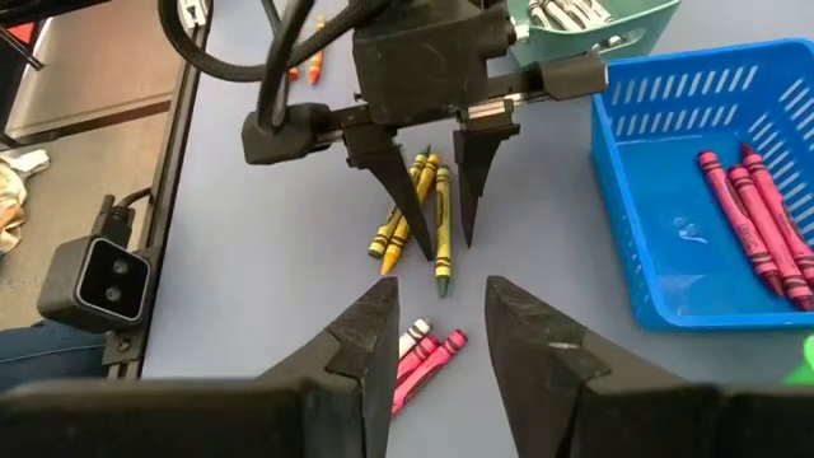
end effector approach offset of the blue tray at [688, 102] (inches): 6.3
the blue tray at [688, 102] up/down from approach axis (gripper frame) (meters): 0.040 up
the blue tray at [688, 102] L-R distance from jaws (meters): 0.159 to the right
